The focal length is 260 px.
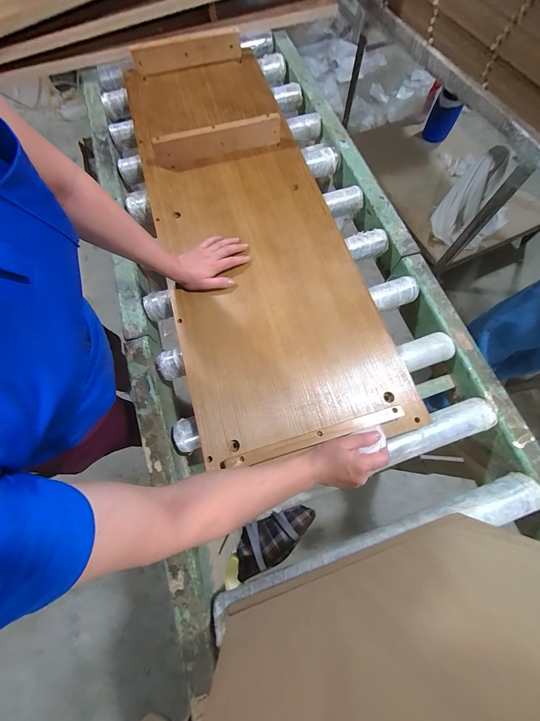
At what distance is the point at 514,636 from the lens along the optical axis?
20.9 centimetres

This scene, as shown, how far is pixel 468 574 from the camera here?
29.0 cm

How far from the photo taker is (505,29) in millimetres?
720

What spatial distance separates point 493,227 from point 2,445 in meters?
1.825

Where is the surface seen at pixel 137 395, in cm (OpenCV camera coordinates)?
(-26.3, 6.9, 51.5)

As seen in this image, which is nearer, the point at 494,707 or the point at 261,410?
the point at 494,707

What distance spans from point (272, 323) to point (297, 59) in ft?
3.068

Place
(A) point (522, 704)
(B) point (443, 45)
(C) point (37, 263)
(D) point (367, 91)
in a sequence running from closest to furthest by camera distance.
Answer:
1. (A) point (522, 704)
2. (C) point (37, 263)
3. (B) point (443, 45)
4. (D) point (367, 91)

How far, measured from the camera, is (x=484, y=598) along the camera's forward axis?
0.831 ft

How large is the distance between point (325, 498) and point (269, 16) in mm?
1810

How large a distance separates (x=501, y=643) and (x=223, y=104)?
1.107m

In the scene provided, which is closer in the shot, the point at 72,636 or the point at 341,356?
the point at 341,356

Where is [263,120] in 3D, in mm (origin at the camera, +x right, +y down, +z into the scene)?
(-17, -575, 624)

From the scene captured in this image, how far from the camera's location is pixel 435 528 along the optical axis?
41.4 centimetres

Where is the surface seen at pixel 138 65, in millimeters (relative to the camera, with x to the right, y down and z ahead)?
(-370, -826, 729)

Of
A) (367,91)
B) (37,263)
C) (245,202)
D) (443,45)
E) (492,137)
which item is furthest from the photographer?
(367,91)

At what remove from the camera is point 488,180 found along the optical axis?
1.082 meters

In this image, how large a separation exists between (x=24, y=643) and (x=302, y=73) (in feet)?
7.377

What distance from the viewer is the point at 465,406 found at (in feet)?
1.647

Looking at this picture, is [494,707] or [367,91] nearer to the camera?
[494,707]

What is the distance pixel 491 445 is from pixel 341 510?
72.0 centimetres

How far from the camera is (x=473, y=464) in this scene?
0.595 m

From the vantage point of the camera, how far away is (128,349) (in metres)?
0.543
